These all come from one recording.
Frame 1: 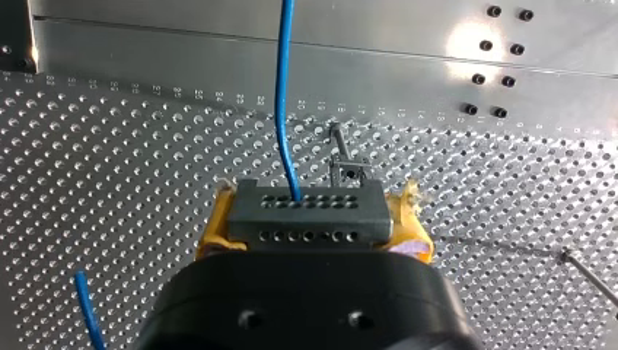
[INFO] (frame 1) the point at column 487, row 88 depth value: 42.7 cm
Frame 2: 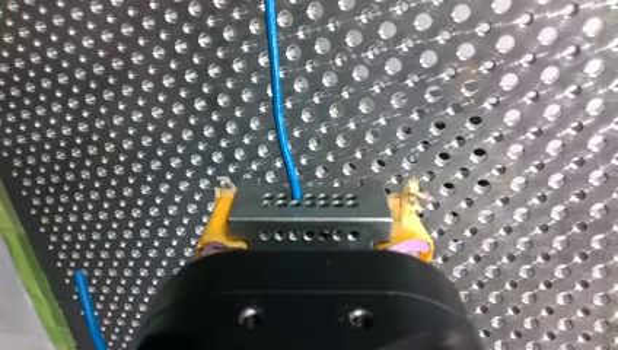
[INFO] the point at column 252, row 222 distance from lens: 11.2 cm
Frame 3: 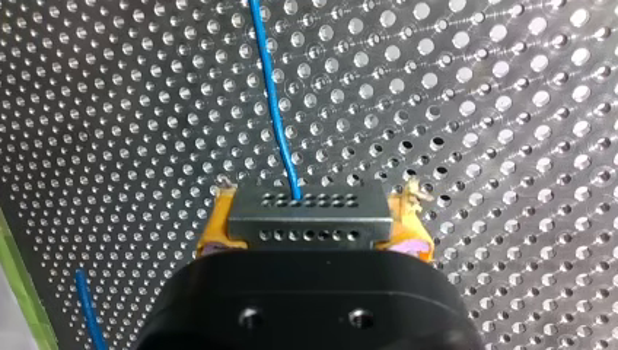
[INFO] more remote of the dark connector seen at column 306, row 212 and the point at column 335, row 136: the point at column 335, row 136
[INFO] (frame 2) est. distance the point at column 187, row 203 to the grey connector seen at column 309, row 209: 26.2 cm
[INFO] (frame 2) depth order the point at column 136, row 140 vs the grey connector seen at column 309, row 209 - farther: the point at column 136, row 140
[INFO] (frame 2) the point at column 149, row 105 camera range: 32.9 cm
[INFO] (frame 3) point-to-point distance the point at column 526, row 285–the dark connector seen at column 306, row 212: 24.5 cm
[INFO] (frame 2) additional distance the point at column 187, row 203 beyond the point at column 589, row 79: 13.2 cm
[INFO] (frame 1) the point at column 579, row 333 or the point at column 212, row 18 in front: the point at column 212, row 18
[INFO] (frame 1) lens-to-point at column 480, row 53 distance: 41.6 cm
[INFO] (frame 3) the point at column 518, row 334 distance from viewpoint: 31.2 cm
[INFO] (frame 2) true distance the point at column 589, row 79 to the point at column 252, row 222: 20.4 cm
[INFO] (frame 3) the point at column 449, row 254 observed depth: 30.9 cm
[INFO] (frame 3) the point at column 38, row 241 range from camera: 47.2 cm
